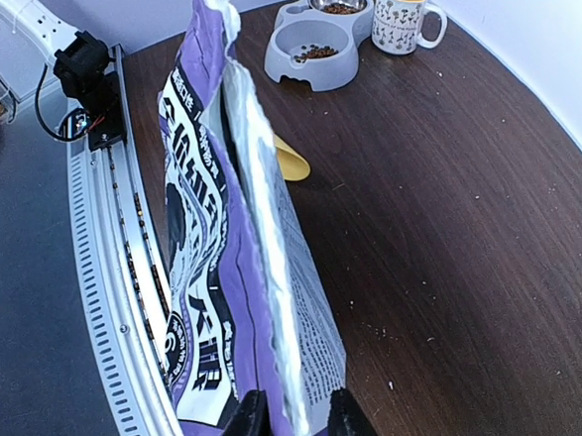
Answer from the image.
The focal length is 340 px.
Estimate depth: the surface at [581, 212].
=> 15.5 inches
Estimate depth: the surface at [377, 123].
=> 18.7 inches
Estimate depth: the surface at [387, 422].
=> 12.0 inches
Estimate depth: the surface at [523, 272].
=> 14.3 inches
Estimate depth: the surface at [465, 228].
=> 15.6 inches
